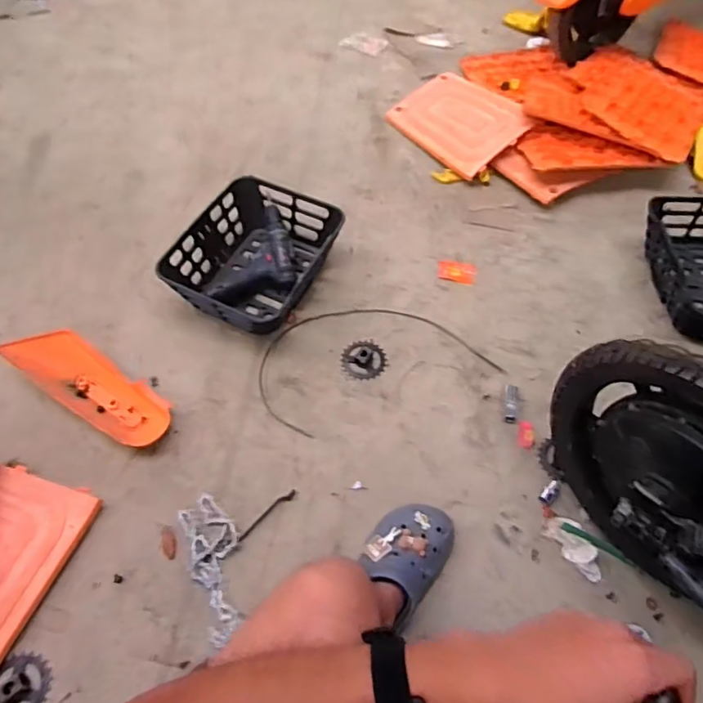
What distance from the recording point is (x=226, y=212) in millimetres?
1136

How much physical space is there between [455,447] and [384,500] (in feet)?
0.519

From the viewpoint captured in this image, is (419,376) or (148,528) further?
(419,376)

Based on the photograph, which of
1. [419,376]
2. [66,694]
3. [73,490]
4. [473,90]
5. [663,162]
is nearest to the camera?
[66,694]

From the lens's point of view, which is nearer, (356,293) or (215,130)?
(356,293)

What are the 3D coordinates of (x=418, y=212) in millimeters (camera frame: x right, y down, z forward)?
(182, -380, 1490)

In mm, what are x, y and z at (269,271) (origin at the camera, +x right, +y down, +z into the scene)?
(-163, -158, 1082)

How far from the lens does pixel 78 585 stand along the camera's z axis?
2.699ft

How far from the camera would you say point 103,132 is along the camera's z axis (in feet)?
4.566

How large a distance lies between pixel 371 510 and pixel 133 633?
15.55 inches

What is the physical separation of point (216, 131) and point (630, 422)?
1158mm

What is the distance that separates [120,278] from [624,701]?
3.607 feet

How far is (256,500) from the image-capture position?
2.921ft

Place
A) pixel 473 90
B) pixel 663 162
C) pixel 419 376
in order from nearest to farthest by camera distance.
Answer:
pixel 419 376
pixel 663 162
pixel 473 90

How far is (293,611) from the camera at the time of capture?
0.387 m

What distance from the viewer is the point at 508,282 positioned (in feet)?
3.766

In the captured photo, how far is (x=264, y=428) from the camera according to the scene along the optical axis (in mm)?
971

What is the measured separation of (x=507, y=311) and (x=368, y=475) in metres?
0.450

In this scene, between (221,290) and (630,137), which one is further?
(630,137)

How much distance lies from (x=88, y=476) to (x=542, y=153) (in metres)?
1.176

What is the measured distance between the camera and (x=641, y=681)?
1.022 ft

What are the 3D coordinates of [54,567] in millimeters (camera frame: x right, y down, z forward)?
(-448, 326, 824)

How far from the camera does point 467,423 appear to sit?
977 mm
